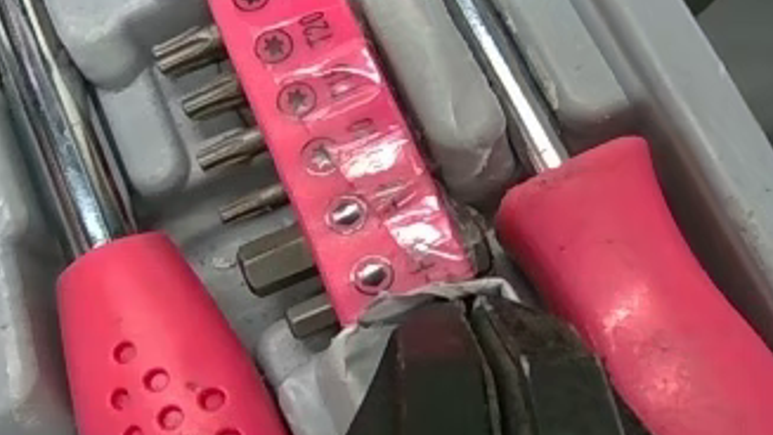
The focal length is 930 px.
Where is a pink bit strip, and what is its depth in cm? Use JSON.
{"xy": [327, 131], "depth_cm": 10.7}
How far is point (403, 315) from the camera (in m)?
0.100
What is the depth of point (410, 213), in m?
0.104
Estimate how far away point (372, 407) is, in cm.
8.3
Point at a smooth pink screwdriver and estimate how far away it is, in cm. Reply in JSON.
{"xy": [693, 351], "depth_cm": 9.4}
